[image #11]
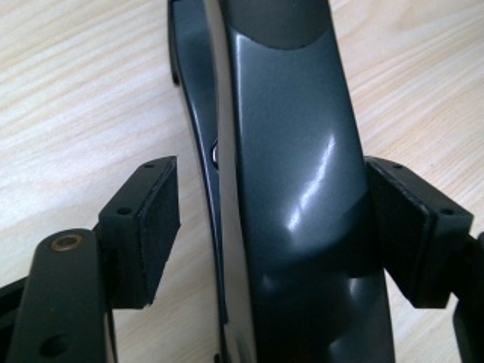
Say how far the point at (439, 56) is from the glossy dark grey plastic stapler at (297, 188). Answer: I'd say 17.7 cm.
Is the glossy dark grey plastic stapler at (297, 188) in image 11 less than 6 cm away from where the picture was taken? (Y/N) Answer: N
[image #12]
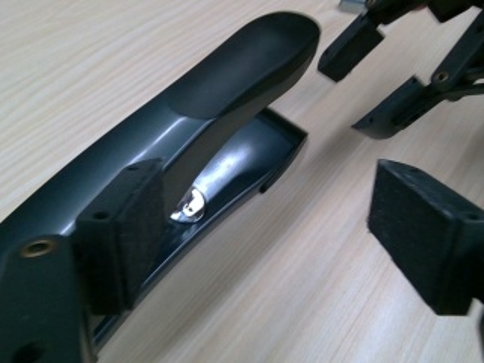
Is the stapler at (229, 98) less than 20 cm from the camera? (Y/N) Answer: Y
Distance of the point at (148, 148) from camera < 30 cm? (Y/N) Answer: Y
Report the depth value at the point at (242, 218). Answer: About 20.8 cm from the camera.
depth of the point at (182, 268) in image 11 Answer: It's 14.9 cm away.
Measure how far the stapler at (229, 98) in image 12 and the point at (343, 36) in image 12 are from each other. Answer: Best guess: 10.2 cm.
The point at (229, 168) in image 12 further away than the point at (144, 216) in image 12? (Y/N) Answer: Y
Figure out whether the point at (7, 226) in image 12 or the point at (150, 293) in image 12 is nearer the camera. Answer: The point at (7, 226) in image 12 is in front.
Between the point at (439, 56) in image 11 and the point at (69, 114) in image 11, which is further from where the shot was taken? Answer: The point at (439, 56) in image 11 lies farther out.
